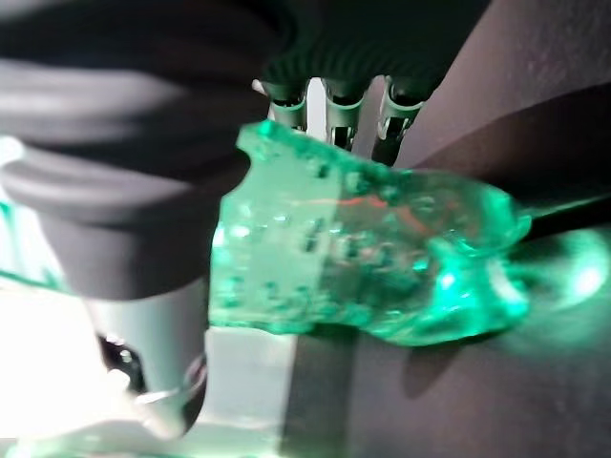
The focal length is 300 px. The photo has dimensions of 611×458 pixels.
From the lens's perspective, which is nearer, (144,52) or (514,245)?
(144,52)

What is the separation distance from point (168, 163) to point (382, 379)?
144mm

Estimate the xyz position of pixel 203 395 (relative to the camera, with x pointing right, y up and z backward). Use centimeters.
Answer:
(-2.7, -4.7, -9.4)

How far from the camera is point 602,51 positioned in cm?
9.0

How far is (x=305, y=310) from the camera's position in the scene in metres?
0.111

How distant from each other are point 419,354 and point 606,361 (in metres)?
0.063

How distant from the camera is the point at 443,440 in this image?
0.117 meters

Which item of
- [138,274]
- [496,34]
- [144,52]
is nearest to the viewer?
[144,52]

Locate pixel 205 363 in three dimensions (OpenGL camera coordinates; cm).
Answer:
(-2.5, -3.5, -8.8)

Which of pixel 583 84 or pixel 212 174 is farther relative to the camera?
pixel 583 84

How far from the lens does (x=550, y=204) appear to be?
0.326ft

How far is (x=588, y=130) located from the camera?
3.64 inches

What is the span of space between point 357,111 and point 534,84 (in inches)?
2.47

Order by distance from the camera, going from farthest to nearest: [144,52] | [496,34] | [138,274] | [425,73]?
[496,34], [425,73], [138,274], [144,52]

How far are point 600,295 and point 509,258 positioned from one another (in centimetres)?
2.5

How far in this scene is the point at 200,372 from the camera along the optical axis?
3.40 inches

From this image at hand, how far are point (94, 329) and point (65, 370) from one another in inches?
5.58

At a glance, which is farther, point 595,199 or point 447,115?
point 447,115

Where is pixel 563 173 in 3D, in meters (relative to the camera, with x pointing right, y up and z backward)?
(0.088, 0.023, -0.097)

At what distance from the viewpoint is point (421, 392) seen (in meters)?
0.129

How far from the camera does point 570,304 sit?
3.51 inches

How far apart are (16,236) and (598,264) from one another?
0.562 feet

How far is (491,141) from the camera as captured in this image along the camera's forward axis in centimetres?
12.2
